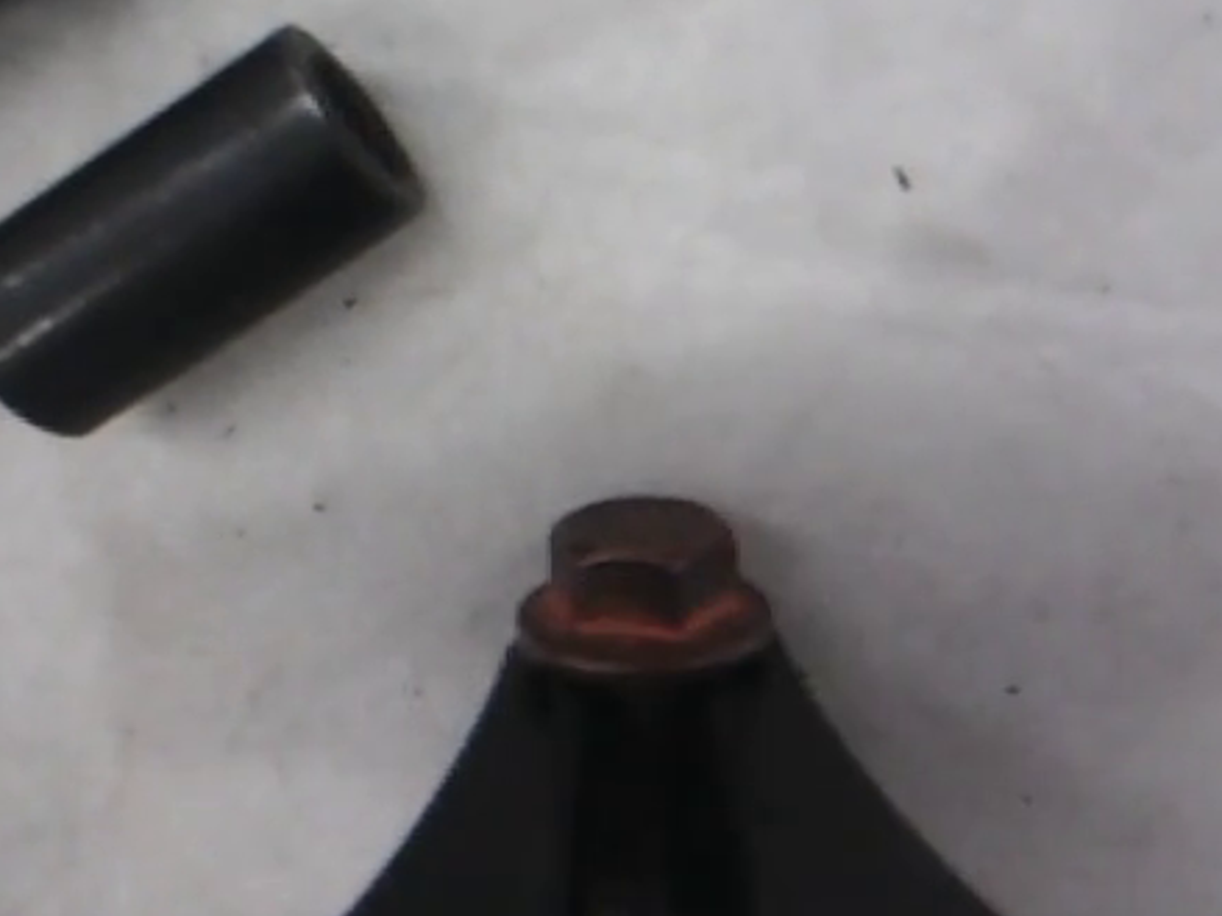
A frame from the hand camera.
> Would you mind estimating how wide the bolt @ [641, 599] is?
16 mm.
